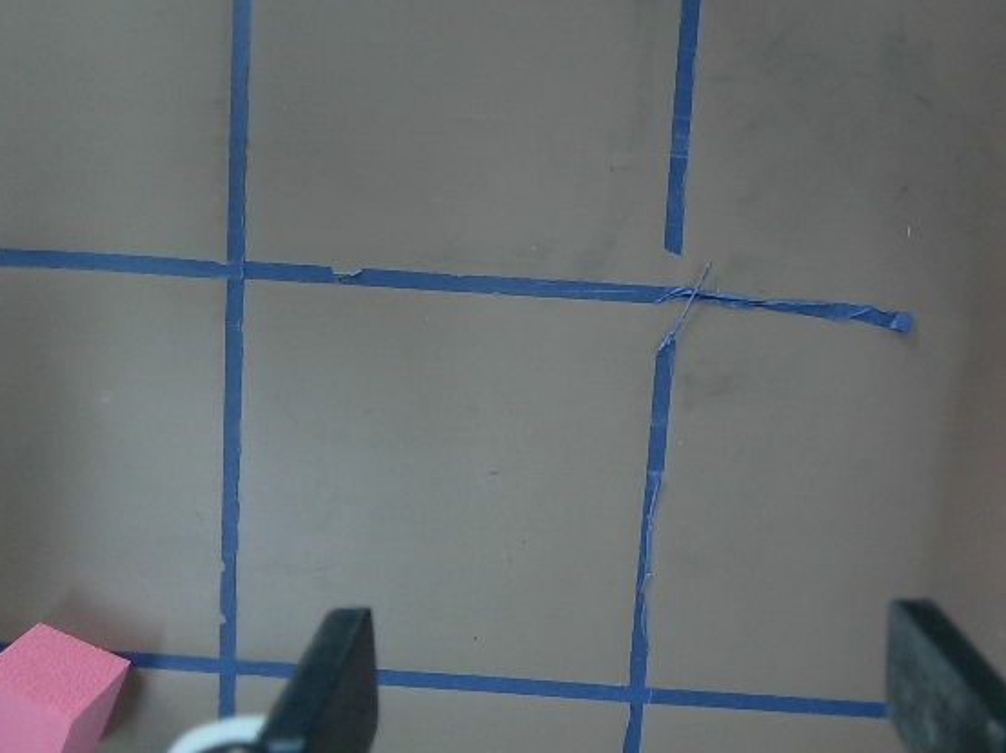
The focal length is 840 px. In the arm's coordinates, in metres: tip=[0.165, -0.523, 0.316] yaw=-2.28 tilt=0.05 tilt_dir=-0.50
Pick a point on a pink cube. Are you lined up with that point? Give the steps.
Pink cube: pixel (48, 690)
Spot straight below the gripper: (596, 392)
Offset right in the image ≈ -0.296 m
Offset up in the image ≈ -0.148 m
Image right, in the arm's axes = (cos(yaw), sin(yaw)) = (cos(-2.28), sin(-2.28)) = (-0.651, -0.759)
Image up, in the arm's axes = (-sin(yaw), cos(yaw)) = (0.759, -0.651)
Move = offset right · image right + offset up · image up = -0.296 · (-0.651, -0.759) + (-0.148) · (0.759, -0.651) = (0.080, 0.321) m
Goal = tip + move = (0.165, -0.523) + (0.080, 0.321) = (0.245, -0.202) m
Distance to move = √(0.080² + 0.321²) = 0.331 m
Lined up (within 0.02 m)? 0.331 ≥ 0.02, so no
